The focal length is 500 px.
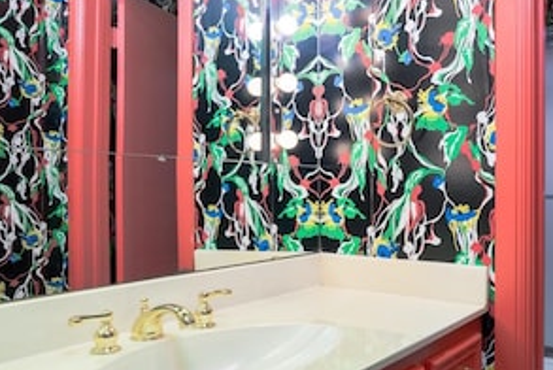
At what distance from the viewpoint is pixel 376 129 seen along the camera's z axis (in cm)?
142

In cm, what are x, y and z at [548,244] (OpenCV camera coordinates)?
(148, 33, 251)

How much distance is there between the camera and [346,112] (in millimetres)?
1488

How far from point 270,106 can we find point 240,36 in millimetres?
221

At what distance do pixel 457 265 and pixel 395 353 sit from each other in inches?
17.8

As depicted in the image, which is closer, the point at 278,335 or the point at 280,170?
the point at 278,335

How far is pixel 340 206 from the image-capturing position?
1.49 metres

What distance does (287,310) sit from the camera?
1275 mm

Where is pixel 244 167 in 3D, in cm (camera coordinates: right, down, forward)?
(-8, -5, 151)

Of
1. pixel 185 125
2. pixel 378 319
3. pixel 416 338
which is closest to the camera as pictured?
pixel 416 338

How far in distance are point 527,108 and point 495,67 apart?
5.3 inches

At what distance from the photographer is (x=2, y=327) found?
0.99 meters

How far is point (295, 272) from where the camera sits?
1.49 meters

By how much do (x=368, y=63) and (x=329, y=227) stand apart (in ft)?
1.65

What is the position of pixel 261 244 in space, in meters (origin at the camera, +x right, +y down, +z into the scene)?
(-0.03, 0.17, 1.53)

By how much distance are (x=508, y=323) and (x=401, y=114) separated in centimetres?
62

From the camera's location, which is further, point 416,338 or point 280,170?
point 280,170

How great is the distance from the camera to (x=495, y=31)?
1.18m

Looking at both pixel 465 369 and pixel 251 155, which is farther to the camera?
pixel 251 155

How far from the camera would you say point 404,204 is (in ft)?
4.46

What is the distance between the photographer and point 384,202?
140 centimetres

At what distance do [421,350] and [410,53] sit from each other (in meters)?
0.80

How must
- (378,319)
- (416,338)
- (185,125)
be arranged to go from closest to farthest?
1. (416,338)
2. (378,319)
3. (185,125)
